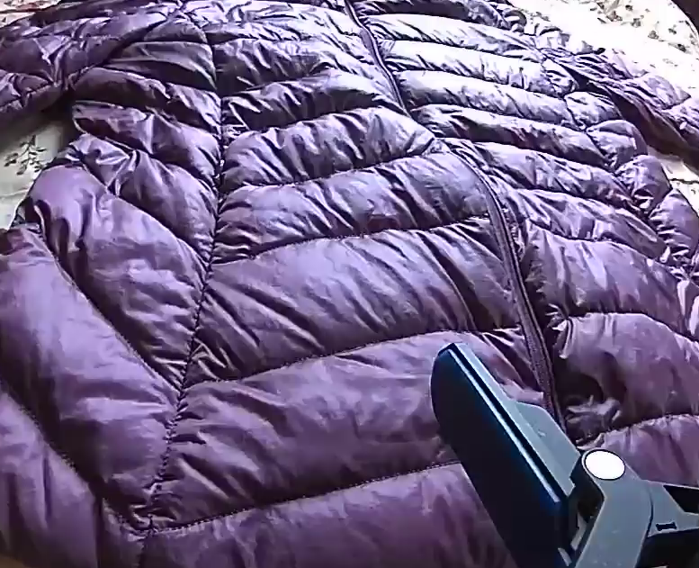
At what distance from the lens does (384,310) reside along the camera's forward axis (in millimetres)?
227

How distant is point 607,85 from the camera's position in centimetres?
45.8

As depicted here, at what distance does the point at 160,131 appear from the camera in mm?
286

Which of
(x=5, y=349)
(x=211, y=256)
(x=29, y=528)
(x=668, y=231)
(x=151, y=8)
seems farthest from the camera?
(x=151, y=8)

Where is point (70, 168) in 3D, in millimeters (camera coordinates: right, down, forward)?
(-138, -56, 246)

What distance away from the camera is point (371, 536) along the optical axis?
168 mm

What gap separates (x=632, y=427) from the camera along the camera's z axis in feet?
0.696

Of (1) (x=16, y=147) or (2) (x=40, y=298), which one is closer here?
(2) (x=40, y=298)

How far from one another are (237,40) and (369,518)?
317 millimetres

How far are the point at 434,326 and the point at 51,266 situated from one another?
160 millimetres

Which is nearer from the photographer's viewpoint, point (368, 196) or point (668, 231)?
point (368, 196)

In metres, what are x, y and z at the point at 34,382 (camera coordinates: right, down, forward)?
(-0.106, 0.037, 0.168)

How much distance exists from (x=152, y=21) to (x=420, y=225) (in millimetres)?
258

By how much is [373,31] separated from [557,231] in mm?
274

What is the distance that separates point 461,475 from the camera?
0.188m

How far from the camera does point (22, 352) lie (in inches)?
6.75

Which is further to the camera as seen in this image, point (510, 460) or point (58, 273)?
point (58, 273)

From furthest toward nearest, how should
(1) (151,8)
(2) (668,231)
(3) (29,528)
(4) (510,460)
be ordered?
(1) (151,8) > (2) (668,231) > (3) (29,528) > (4) (510,460)

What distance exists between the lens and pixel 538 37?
51.6 cm

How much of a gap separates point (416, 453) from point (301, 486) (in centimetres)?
4.2

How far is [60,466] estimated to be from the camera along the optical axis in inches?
6.18

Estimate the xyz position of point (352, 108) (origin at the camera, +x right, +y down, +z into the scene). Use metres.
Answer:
(0.004, -0.107, 0.331)

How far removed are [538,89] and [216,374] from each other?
0.375 meters
